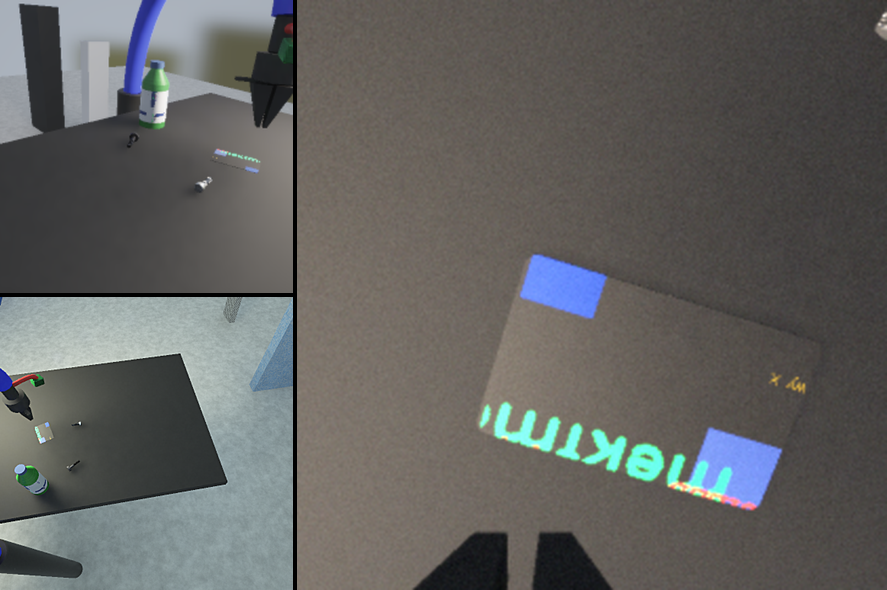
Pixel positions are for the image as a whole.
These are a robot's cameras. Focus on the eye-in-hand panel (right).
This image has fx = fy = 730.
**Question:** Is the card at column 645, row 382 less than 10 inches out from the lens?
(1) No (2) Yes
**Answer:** (2) Yes

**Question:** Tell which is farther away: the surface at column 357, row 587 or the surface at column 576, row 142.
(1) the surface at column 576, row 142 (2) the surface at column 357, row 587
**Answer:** (2) the surface at column 357, row 587

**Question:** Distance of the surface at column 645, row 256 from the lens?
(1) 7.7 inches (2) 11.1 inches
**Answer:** (1) 7.7 inches

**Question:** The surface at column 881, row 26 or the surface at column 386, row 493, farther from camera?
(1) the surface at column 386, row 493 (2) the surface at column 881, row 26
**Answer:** (1) the surface at column 386, row 493

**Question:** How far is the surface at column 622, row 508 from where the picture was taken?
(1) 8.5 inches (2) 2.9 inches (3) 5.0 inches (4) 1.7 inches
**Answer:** (1) 8.5 inches

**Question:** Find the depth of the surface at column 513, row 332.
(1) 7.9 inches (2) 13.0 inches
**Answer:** (1) 7.9 inches

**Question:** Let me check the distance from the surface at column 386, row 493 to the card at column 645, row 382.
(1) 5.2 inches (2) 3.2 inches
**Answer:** (2) 3.2 inches

